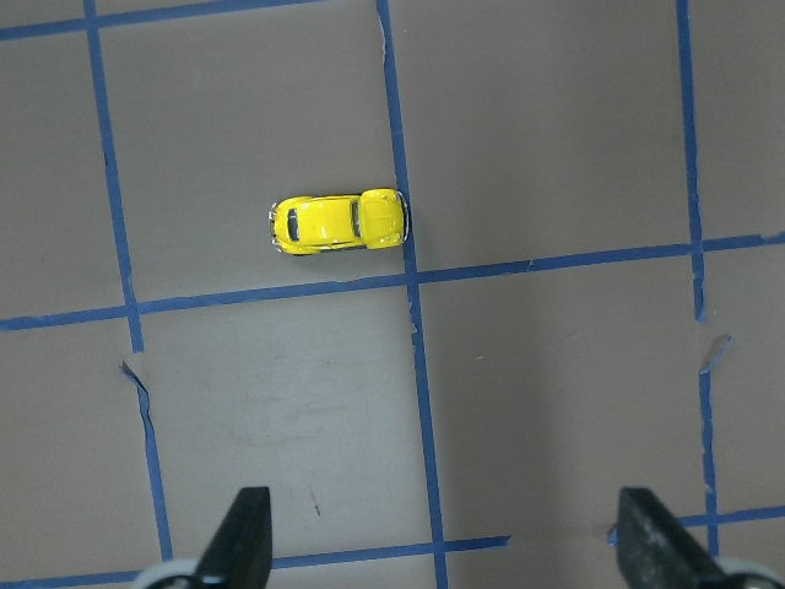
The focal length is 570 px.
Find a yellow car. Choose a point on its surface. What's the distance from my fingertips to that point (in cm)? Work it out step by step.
Where the fingertips would meet: pixel (439, 500), depth ≈ 16.0 cm
Yellow car: pixel (369, 220), depth ≈ 45.1 cm
Forward = object depth − fingertip depth = 45.1 − 16.0 = 29.1 cm
Right of the fingertips ≈ -3.3 cm
Down from the fingertips ≈ -11.8 cm
Distance = √(forward² + right² + down²) = √(29.1² + (-3.3)² + (-11.8)²) = 31.6 cm
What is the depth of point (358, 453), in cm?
49.8
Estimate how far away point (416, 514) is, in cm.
50.3
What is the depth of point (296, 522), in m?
0.504
